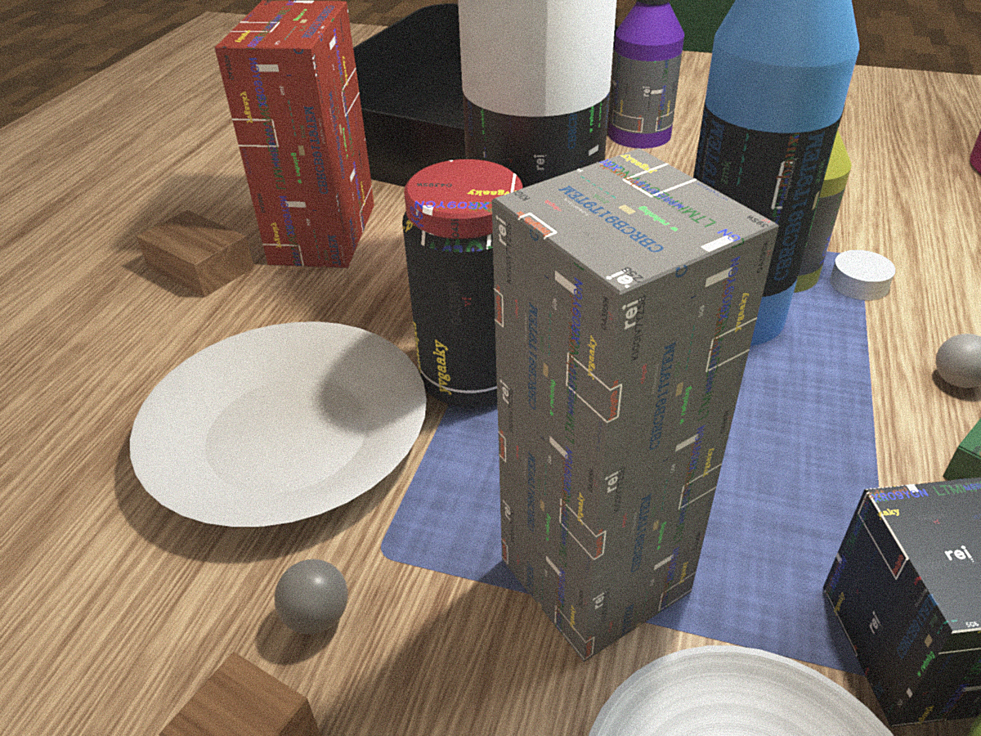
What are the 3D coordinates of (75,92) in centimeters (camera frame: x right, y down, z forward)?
(-46.2, -30.6, 89.7)

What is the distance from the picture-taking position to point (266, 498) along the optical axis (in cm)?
43.8

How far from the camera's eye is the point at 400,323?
0.56 m

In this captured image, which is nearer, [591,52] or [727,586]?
[727,586]

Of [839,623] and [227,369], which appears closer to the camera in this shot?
[839,623]

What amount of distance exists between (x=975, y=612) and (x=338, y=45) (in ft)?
1.65

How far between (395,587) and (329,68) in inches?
13.86

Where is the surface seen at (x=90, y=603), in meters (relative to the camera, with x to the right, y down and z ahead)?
(-0.198, 0.117, 0.399)

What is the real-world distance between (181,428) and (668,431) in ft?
1.01

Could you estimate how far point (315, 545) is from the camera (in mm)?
422

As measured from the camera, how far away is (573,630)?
364 mm

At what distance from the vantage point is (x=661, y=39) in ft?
2.28

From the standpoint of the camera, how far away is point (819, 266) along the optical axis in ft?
1.88

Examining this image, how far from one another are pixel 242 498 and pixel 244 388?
0.09 metres

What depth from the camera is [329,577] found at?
37.1 centimetres

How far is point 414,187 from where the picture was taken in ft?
1.41

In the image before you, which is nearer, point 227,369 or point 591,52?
point 591,52
